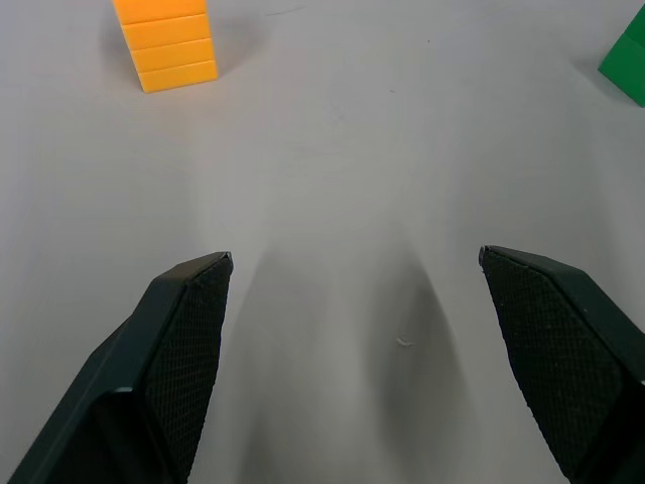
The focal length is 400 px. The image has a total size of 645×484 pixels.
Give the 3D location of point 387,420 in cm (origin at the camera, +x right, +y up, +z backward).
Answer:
(1.6, -4.6, -10.2)

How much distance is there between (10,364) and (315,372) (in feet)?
0.261

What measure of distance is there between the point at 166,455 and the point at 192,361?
0.052 ft

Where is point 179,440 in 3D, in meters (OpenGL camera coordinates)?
(-0.024, -0.033, -0.065)

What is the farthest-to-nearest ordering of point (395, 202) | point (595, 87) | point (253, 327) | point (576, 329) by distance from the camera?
point (595, 87)
point (395, 202)
point (253, 327)
point (576, 329)

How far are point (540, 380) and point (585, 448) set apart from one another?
0.53 inches

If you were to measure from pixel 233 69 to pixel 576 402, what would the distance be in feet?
0.565

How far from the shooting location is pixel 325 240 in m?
0.130

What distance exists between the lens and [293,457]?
9.6 centimetres

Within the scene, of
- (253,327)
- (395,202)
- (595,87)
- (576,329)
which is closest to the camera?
(576,329)

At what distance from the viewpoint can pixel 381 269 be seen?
0.411 feet

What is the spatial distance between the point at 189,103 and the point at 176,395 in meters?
0.130

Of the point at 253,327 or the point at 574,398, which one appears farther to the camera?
the point at 253,327

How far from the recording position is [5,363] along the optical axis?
0.333ft

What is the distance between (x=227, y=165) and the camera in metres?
0.143

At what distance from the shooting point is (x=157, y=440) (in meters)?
0.060

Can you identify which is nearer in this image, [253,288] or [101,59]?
[253,288]

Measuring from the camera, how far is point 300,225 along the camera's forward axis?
0.132 meters

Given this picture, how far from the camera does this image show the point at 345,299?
119 millimetres

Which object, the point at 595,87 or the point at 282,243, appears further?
the point at 595,87

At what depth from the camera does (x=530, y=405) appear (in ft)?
0.253

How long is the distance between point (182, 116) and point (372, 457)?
0.137 m

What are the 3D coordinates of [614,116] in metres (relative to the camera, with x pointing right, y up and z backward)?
(0.133, 0.058, -0.180)
